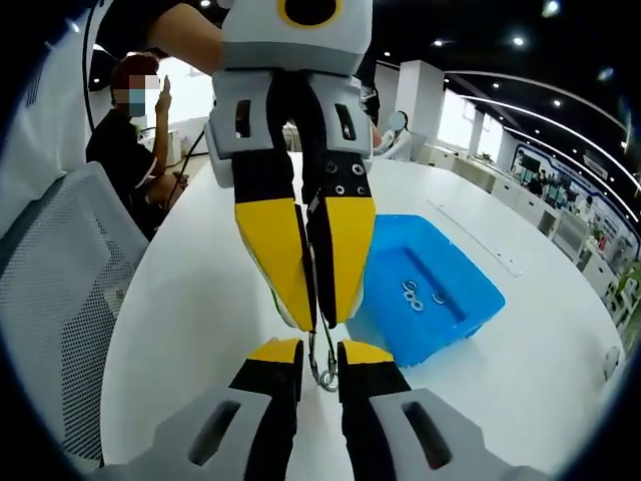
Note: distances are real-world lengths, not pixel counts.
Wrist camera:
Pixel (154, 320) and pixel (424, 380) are 0.249 meters apart.
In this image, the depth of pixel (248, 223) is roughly 0.067 meters.
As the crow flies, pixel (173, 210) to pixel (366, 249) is 0.378 meters.
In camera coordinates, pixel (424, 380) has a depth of 0.135 meters.
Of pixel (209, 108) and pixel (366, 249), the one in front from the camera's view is pixel (366, 249).
